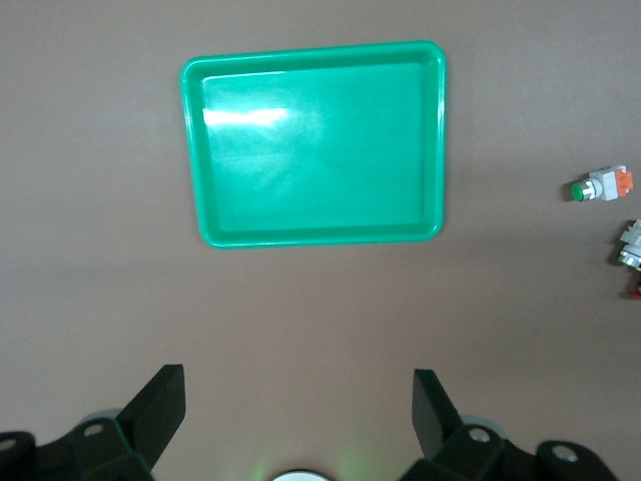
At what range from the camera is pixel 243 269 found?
22.95 inches

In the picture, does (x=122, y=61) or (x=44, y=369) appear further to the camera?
(x=44, y=369)

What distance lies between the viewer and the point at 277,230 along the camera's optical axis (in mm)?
560

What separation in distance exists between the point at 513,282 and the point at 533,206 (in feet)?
0.37

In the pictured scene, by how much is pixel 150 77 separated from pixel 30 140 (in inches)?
7.96

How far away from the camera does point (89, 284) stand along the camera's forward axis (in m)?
0.60

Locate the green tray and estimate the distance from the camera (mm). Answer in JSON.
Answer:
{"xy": [315, 145], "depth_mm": 530}

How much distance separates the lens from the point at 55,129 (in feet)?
1.78

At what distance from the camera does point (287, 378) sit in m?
0.63

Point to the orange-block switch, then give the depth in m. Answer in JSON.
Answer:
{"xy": [603, 184], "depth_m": 0.501}

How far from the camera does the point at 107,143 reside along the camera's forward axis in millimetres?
545

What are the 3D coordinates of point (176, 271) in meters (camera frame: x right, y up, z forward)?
(-0.223, -0.040, 0.589)

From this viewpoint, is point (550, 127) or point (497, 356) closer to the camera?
point (550, 127)

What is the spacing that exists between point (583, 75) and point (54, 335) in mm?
865

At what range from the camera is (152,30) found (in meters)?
0.50

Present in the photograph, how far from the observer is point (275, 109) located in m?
0.52

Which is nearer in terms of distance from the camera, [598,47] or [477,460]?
[477,460]

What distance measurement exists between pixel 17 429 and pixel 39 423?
4.3cm

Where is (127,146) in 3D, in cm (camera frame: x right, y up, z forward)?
(-27.7, 13.8, 54.5)
